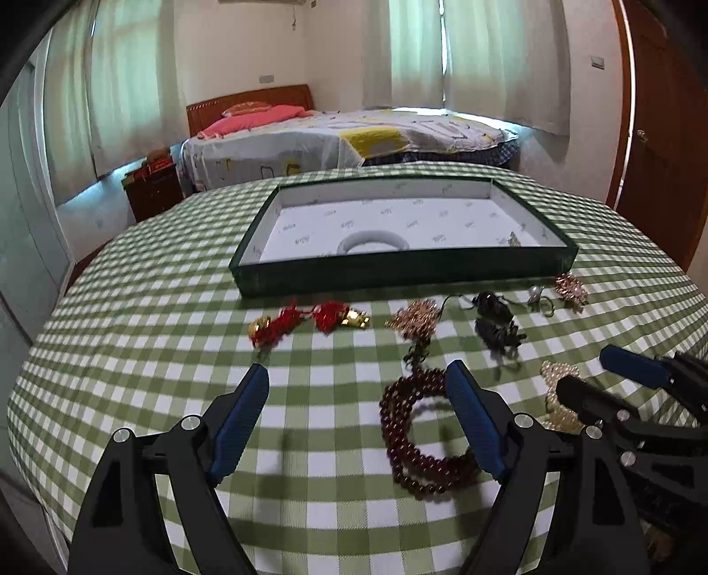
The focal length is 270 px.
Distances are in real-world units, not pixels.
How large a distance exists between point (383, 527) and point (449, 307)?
0.521 ft

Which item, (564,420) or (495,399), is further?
(564,420)

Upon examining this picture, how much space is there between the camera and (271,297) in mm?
221

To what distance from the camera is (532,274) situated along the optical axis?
221 millimetres

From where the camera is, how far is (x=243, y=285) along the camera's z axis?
0.209 metres

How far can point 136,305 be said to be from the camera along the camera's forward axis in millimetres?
224

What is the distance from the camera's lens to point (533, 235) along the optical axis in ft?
0.912

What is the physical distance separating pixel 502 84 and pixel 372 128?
48.91 inches

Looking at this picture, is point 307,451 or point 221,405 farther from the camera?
point 307,451

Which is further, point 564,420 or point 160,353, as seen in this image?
point 160,353

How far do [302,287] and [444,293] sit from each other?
115 millimetres

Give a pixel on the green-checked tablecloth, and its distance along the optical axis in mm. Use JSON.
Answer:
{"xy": [133, 319], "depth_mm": 207}

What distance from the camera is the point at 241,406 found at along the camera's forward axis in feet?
0.273

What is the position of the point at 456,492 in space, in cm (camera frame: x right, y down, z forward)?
(4.9, 9.6, 10.1)

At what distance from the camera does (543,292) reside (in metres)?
0.207

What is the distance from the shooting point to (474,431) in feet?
0.256

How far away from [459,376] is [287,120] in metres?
2.375

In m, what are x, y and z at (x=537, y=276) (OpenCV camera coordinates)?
(0.177, -0.019, 0.223)

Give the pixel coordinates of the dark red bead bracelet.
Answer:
(421, 436)

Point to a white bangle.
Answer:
(373, 240)

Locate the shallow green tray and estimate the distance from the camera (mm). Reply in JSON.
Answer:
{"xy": [398, 268], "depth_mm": 208}
